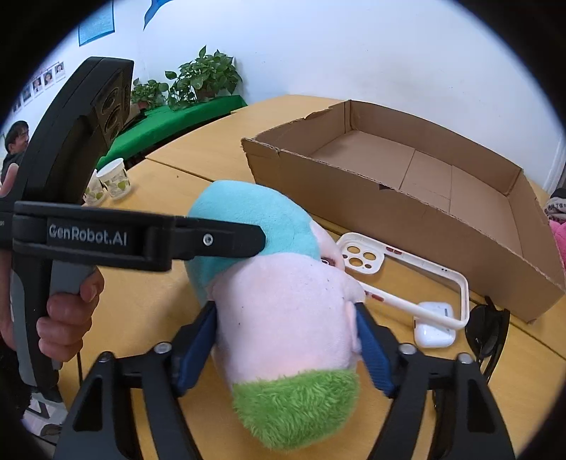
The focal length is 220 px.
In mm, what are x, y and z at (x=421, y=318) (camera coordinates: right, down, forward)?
(112, 64, 145)

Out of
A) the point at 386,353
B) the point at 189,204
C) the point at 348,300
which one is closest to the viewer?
the point at 386,353

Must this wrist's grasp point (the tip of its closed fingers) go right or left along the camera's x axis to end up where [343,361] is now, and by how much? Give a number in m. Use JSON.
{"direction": "right", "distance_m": 0.024}

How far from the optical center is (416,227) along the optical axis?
176 millimetres

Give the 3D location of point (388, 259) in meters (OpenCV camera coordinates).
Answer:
(0.104, 0.019, 0.199)

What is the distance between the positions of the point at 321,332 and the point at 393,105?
0.863 meters

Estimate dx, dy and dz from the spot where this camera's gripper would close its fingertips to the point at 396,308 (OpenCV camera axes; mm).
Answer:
(97, 22, 37)

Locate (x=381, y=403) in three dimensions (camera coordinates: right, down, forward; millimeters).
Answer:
(71, 120, 113)

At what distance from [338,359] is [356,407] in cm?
8.4

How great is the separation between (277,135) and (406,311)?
26.1 cm

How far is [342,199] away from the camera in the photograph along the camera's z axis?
20.9 centimetres

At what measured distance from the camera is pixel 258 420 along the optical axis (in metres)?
0.065

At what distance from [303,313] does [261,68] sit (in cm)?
112.3

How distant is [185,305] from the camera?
18.0 centimetres

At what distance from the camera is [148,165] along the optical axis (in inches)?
16.28

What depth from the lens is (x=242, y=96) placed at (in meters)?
0.974

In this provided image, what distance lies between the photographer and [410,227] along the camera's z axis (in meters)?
0.180

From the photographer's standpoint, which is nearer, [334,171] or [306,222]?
[306,222]

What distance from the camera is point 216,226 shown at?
8.9 centimetres

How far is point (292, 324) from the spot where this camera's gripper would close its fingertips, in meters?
0.045

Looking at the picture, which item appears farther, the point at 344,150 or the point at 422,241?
the point at 344,150

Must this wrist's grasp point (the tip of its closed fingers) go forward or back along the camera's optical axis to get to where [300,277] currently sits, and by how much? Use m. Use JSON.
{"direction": "back", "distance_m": 0.033}

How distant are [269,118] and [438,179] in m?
0.463

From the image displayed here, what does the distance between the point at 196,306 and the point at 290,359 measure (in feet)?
0.435

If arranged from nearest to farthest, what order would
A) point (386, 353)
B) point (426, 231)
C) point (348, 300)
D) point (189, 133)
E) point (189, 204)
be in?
point (386, 353), point (348, 300), point (426, 231), point (189, 204), point (189, 133)

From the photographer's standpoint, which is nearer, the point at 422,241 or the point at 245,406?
the point at 245,406

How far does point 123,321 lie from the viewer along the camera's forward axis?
0.544ft
